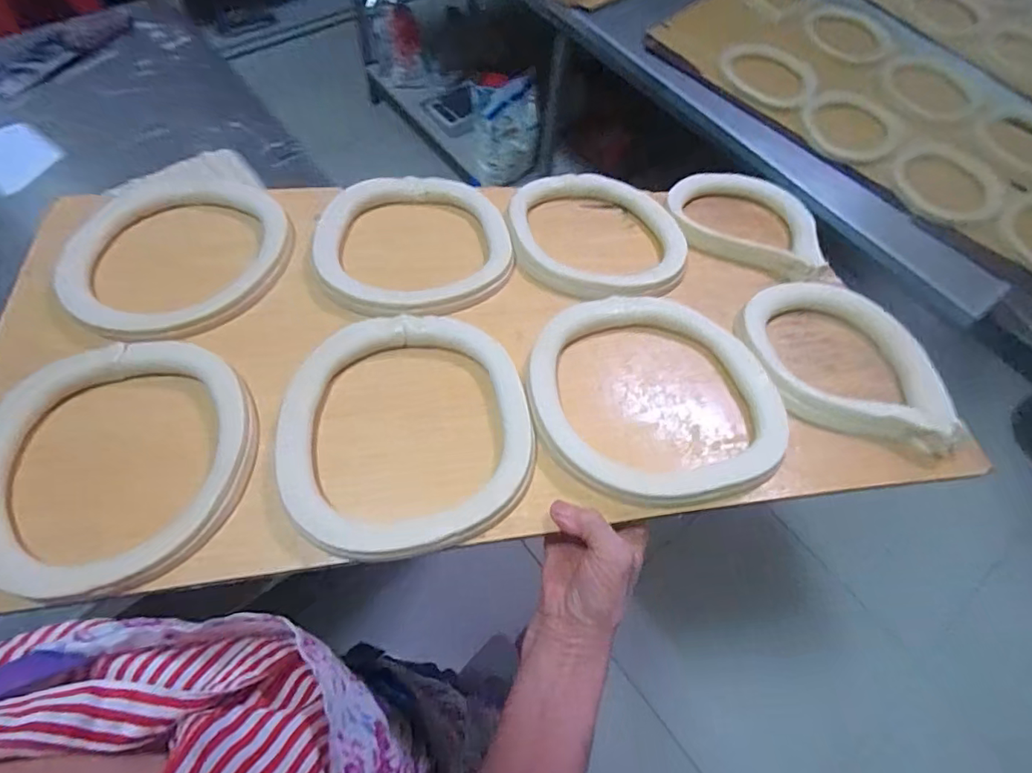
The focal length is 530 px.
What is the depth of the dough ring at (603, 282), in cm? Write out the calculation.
Edge pixels: (511, 238), (685, 239)
True span: about 17.7 cm
Span in pixels = sqrt((685 - 511)^2 + (239 - 238)^2) = 174 px
Distance = focal length * true span / span in pixels = 530 * 17.7 / 174 = 53.9 cm
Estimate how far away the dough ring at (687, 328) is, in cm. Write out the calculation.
Edge pixels: (529, 401), (782, 401)
True span: about 20.4 cm
Span in pixels = 782 - 529 = 253 px
Distance = focal length * true span / span in pixels = 530 * 20.4 / 253 = 42.7 cm
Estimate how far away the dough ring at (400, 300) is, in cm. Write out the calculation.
Edge pixels: (311, 248), (513, 248)
True span: about 19.6 cm
Span in pixels = 513 - 311 = 202 px
Distance = focal length * true span / span in pixels = 530 * 19.6 / 202 = 51.4 cm
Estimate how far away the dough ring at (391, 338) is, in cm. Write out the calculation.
Edge pixels: (274, 438), (534, 438)
True span: about 19.8 cm
Span in pixels = 534 - 274 = 260 px
Distance = focal length * true span / span in pixels = 530 * 19.8 / 260 = 40.4 cm
